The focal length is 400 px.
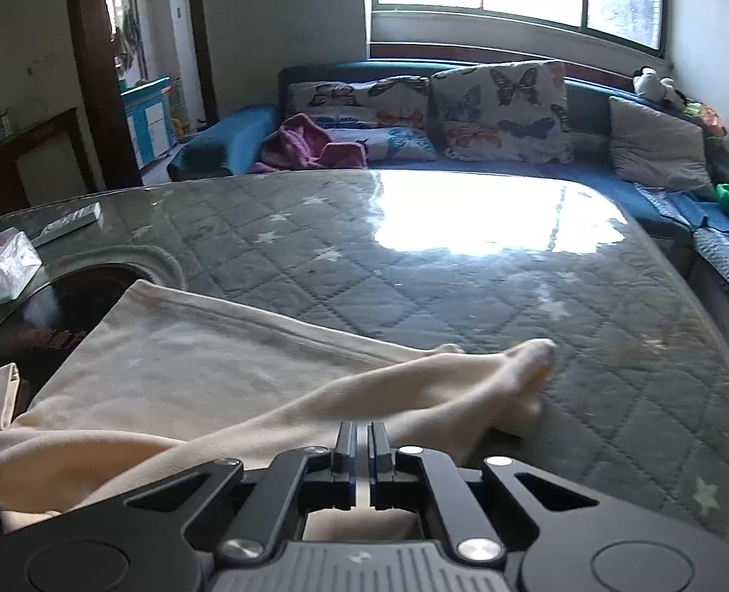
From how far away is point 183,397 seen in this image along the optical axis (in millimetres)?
233

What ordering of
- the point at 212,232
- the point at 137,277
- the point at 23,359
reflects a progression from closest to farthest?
the point at 23,359
the point at 137,277
the point at 212,232

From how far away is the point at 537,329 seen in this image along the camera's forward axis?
0.279 meters

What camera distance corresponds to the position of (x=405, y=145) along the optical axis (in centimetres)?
150.5

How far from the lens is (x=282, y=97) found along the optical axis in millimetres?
1686

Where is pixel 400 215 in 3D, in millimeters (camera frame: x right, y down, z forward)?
(39, -87, 425)

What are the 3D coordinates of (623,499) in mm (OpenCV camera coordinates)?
(144, 107, 167)

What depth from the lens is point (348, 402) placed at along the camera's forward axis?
212 millimetres

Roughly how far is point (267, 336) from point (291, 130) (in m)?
1.380

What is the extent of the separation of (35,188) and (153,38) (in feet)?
7.140

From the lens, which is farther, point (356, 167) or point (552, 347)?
point (356, 167)

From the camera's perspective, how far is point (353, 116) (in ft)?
5.224

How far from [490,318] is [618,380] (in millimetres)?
107

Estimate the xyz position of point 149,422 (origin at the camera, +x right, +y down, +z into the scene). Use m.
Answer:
(-0.134, 0.076, 0.217)

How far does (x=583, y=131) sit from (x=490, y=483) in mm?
2043

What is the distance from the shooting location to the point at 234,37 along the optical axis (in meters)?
1.617

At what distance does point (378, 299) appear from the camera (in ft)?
1.022

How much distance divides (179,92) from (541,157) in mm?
3490

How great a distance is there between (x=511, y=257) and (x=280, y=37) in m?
1.839

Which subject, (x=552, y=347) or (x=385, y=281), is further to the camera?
(x=385, y=281)

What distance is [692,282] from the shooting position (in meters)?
1.226

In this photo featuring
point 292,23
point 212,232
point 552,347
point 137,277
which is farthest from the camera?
point 292,23

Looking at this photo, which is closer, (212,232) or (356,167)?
(212,232)
